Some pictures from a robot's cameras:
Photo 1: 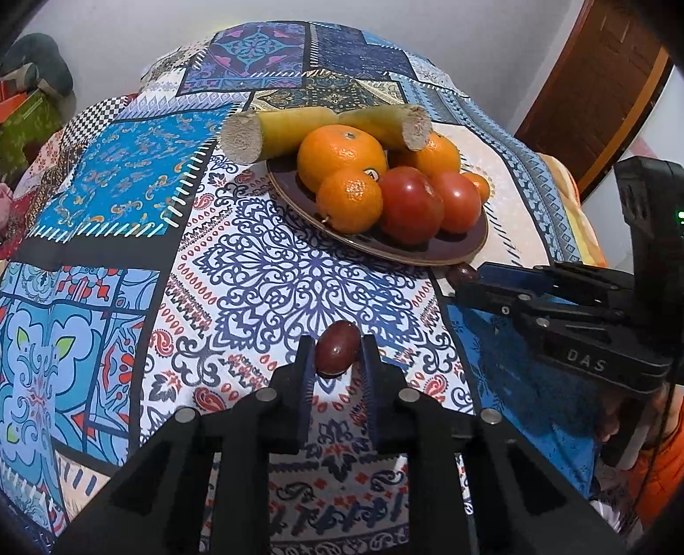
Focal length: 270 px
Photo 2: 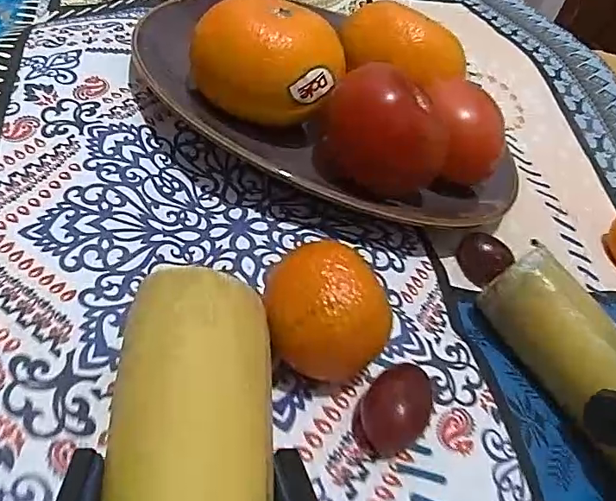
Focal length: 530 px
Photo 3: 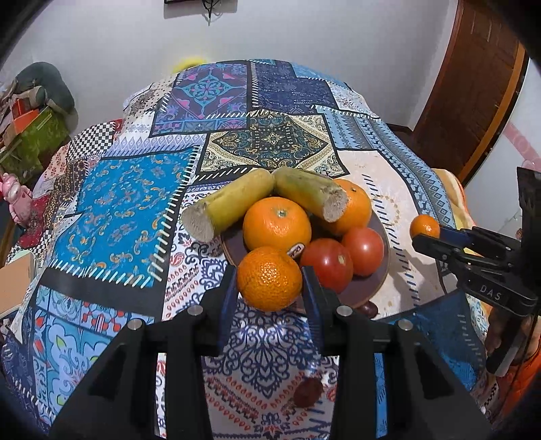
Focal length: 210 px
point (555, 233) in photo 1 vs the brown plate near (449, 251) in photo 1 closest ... The brown plate near (449, 251) in photo 1.
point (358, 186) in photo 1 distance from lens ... 13.9 cm.
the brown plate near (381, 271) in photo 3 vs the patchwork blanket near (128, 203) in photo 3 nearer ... The brown plate.
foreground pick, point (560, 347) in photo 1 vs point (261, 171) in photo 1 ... Point (560, 347) in photo 1.
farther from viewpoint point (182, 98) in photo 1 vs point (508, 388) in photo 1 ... Point (182, 98) in photo 1.
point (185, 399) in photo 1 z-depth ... 9.9 cm.
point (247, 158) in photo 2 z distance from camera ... 17.6 cm.
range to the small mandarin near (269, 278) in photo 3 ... 10.6 cm.
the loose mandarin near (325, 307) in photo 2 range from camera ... 13.2 cm.
